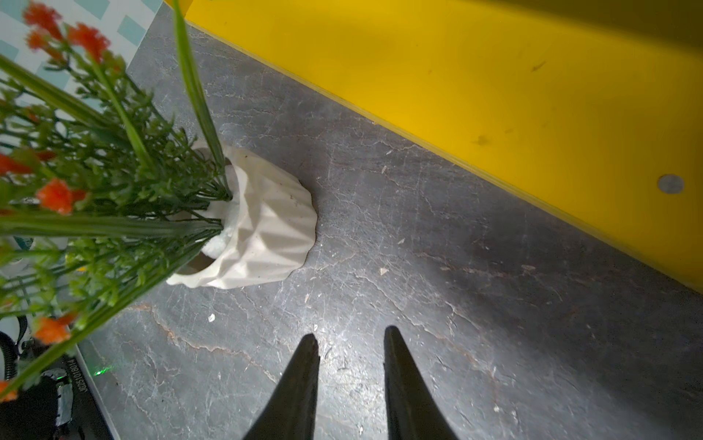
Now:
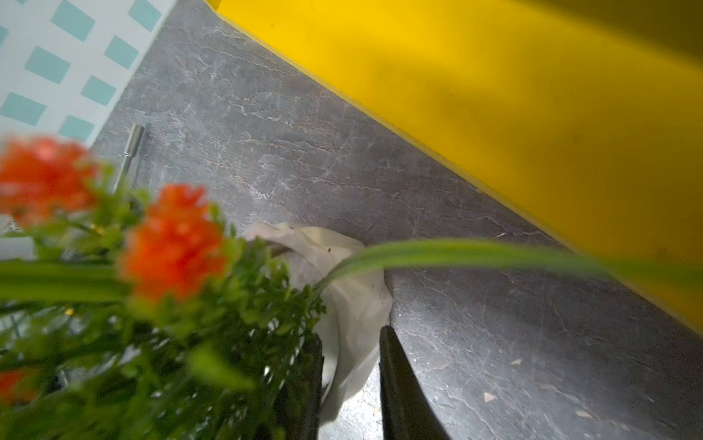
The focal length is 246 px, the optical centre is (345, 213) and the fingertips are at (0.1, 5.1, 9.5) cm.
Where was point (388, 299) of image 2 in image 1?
[311, 212]
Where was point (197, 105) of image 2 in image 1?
[172, 94]
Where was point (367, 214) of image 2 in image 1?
[298, 155]
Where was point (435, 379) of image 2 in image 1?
[347, 266]
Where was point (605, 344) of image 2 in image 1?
[458, 216]
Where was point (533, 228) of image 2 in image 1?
[410, 143]
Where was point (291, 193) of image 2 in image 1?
[243, 149]
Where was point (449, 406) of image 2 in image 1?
[356, 283]
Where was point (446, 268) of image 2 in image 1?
[353, 184]
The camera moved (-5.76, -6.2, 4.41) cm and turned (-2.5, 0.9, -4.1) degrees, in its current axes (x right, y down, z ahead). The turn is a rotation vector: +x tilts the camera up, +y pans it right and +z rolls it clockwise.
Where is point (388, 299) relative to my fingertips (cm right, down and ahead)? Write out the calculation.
Same point in image 1: (311, 212)
Lens distortion: small
With the camera's turn undone = (311, 212) rotated by (2.5, -0.9, 4.1) degrees = (308, 199)
Parallax in y = 199 - 299 = -100 px
Pixels from centre = 199 - 213 = -14 px
Depth = (focal length * move down - pixels from centre * move ahead) / parallax = (246 * (-6.2) - (-14) * 4.41) / (-100) = (-1525.2 - (-61.74)) / (-100) = -1463.46 / (-100) = 14.6 cm
Right of the camera ~ 2.5 cm
Down from the camera ~ 4.8 cm
From the fingertips = (right, down, depth) - fingertips = (2.5, 4.8, 14.6) - (0.1, 5.1, 9.5) = (2.4, -0.3, 5.1) cm
Between the fingers? no
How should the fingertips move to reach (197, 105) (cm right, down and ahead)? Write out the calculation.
Same point in image 1: (172, 94)
Lens distortion: small, but non-square pixels can throw off triangulation
Estimated depth ~ 25.1 cm
Right of the camera ~ -15.1 cm
Down from the camera ~ -10.2 cm
From the fingertips = (right, down, depth) - fingertips = (-15.1, -10.2, 25.1) - (0.1, 5.1, 9.5) = (-15.2, -15.3, 15.6) cm
Between the fingers? no
